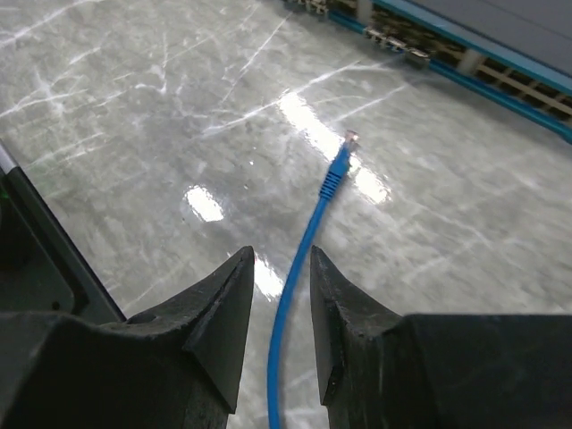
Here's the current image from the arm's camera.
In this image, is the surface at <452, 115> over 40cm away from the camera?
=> nope
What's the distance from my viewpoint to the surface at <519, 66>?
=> 16.8cm
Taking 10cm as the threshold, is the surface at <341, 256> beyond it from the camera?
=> yep
